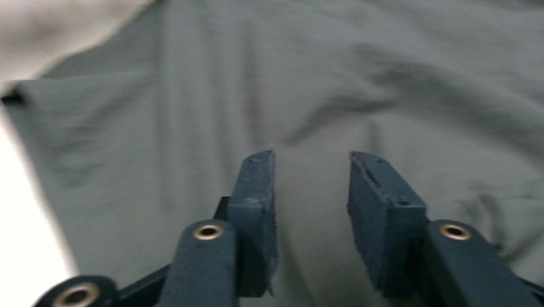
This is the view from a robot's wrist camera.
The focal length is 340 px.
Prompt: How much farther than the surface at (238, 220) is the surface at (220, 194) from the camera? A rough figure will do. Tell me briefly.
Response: I'd say 9 centimetres.

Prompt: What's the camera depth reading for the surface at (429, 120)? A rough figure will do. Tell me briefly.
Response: 18 centimetres, roughly.

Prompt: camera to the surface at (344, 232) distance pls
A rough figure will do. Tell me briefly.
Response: Depth: 14 centimetres.

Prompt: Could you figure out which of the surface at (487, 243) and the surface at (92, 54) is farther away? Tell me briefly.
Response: It would be the surface at (92, 54).

